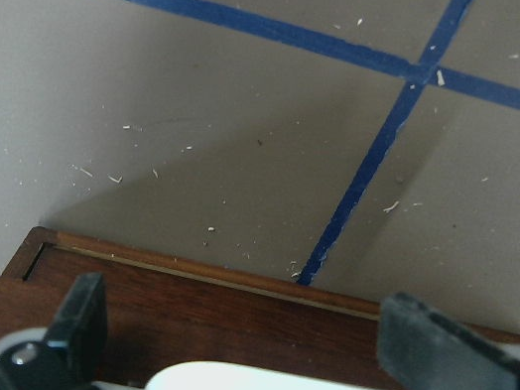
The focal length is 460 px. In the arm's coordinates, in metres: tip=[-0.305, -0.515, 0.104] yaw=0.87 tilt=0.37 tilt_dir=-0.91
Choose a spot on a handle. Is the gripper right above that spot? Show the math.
Handle: pixel (262, 382)
Where the gripper would land: (250, 126)
Gap right in the image: about 0.008 m
Gap up in the image: about -0.056 m
Image right, in the arm's axes = (cos(yaw), sin(yaw)) = (cos(0.87), sin(0.87)) = (0.645, 0.764)
Image up, in the arm's axes = (-sin(yaw), cos(yaw)) = (-0.764, 0.645)
Move = gap right * image right + gap up * image up = 0.008 * (0.645, 0.764) + (-0.056) * (-0.764, 0.645) = (0.048, -0.030) m
Target = tip + move = (-0.305, -0.515) + (0.048, -0.030) = (-0.257, -0.545) m
Length of the move = sqrt(0.048^2 + (-0.030)^2) = 0.057 m
Lined up (within 0.02 m)? 0.057 >= 0.02, so no
